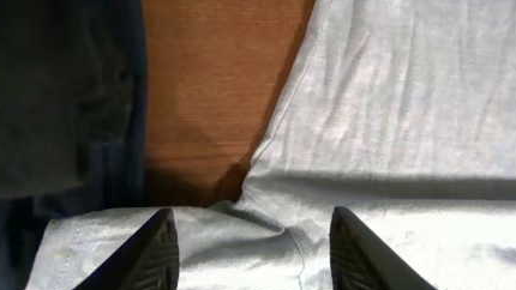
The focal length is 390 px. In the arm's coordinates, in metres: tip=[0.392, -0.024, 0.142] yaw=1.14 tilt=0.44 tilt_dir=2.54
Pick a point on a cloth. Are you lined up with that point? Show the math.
Cloth: at (454, 126)
Spot straight below the gripper: (235, 138)
Offset right in the image ≈ 0.144 m
Offset up in the image ≈ 0.008 m
Image right, in the arm's axes = (cos(yaw), sin(yaw)) = (cos(1.14), sin(1.14)) = (0.418, 0.909)
Image up, in the arm's axes = (-sin(yaw), cos(yaw)) = (-0.909, 0.418)
Move = offset right × image right + offset up × image up = 0.144 × (0.418, 0.909) + 0.008 × (-0.909, 0.418) = (0.053, 0.134) m
New position = tip + move = (0.392, -0.024) + (0.053, 0.134) = (0.445, 0.110) m
Distance to move = √(0.053² + 0.134²) = 0.144 m
Lined up (within 0.02 m)? 0.144 ≥ 0.02, so no
